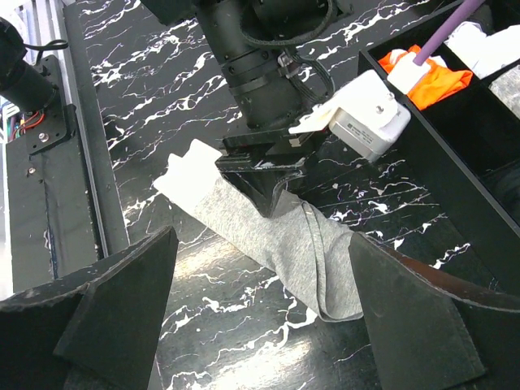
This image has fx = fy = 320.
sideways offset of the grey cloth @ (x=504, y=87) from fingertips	right 0.238 metres
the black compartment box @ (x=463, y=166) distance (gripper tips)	0.213 metres
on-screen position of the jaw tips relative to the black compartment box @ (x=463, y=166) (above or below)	below
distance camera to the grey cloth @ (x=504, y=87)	0.306 metres
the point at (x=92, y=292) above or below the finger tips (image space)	below
